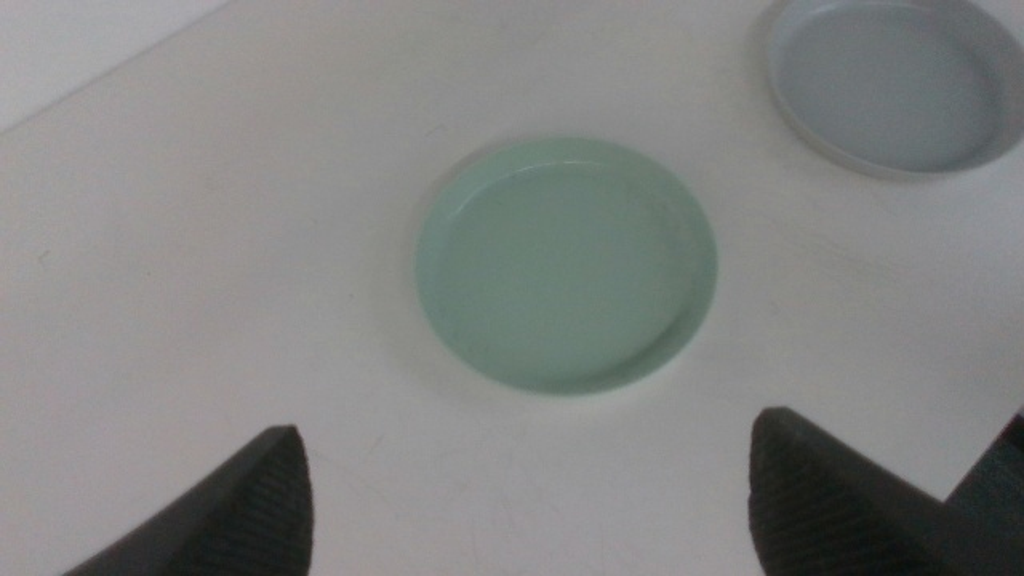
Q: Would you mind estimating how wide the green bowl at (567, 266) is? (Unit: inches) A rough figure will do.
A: 7 in
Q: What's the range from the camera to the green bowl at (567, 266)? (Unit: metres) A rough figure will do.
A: 0.47 m
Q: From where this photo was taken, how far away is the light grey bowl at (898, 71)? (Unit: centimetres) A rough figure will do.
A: 54 cm
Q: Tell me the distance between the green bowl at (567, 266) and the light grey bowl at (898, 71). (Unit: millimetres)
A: 299 mm
